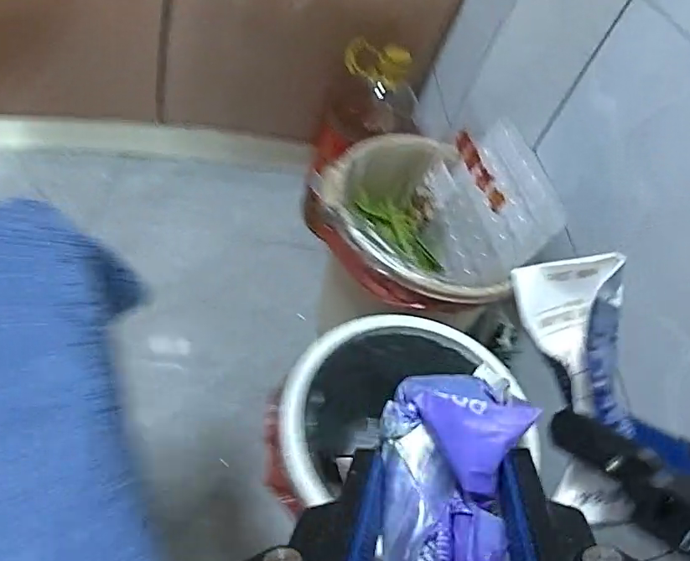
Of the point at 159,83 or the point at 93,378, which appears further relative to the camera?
the point at 159,83

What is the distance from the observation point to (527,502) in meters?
0.091

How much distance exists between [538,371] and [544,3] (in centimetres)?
48.9

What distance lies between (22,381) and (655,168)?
581 millimetres

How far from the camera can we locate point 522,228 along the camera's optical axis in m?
0.596

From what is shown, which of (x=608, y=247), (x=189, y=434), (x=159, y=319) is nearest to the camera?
(x=608, y=247)

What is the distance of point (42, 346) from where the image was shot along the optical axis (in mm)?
209

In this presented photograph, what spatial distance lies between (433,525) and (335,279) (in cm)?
60.5

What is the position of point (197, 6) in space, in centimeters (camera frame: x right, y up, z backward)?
(-25.1, 43.4, -71.8)

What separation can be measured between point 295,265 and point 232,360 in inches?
8.38

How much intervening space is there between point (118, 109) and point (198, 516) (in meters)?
0.707

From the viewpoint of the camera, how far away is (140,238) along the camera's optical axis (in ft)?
2.783

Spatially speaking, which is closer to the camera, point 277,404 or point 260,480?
point 277,404

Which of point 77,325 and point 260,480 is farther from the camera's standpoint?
point 260,480

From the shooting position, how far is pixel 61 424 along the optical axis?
19.1 centimetres

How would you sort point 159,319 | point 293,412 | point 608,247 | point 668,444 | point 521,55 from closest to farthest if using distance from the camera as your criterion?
point 668,444 → point 293,412 → point 608,247 → point 521,55 → point 159,319

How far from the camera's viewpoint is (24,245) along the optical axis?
0.238 meters

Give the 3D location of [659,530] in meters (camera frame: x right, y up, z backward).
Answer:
(0.101, -0.082, -0.132)

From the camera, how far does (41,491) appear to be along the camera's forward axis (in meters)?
0.172

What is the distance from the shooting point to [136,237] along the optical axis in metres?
0.848

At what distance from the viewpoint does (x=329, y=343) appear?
0.486 m

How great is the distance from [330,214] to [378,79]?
277mm

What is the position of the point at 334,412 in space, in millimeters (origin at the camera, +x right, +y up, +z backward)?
(-14, -141, -548)
